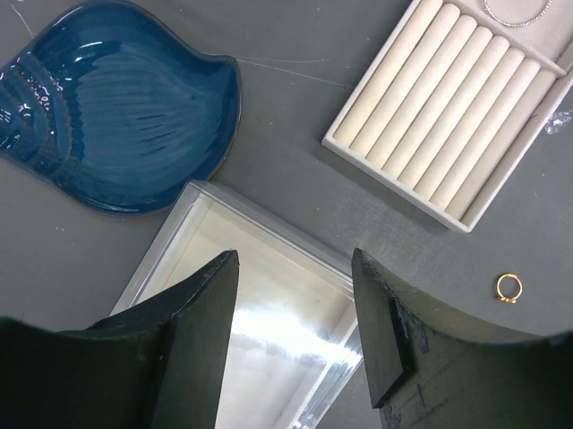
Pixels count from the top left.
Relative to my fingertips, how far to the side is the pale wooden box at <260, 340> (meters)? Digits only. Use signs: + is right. -0.023
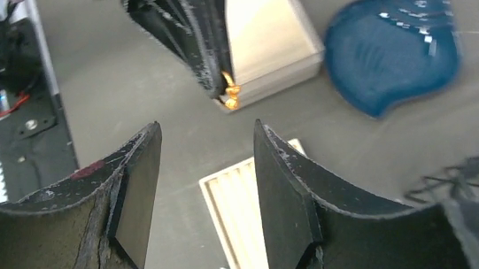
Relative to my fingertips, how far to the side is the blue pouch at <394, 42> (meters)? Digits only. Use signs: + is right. +0.238
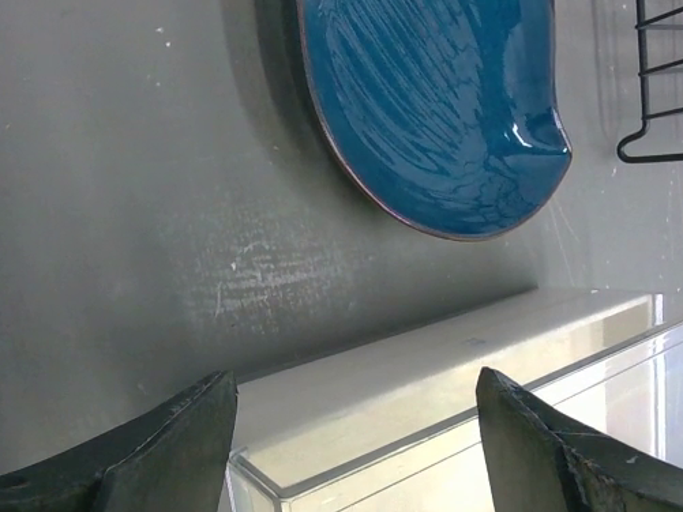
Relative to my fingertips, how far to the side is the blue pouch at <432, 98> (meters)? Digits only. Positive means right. +0.036
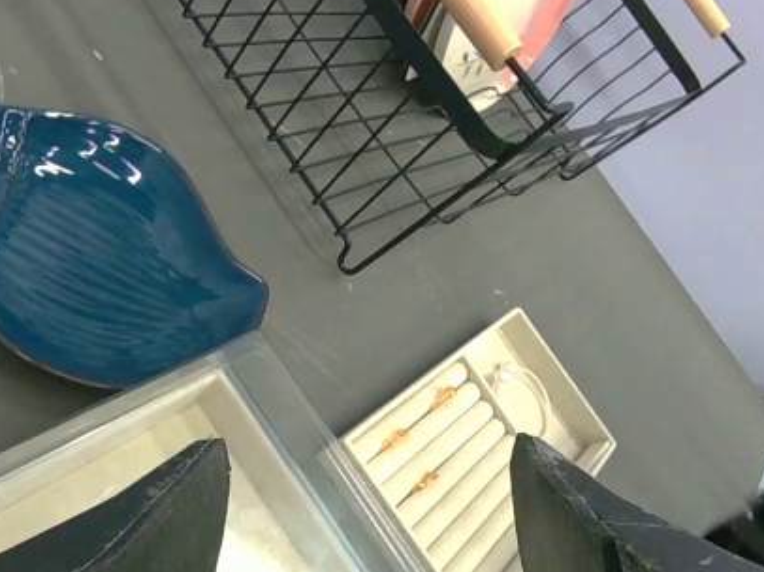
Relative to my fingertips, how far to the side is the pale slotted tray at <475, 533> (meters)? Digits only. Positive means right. +0.069
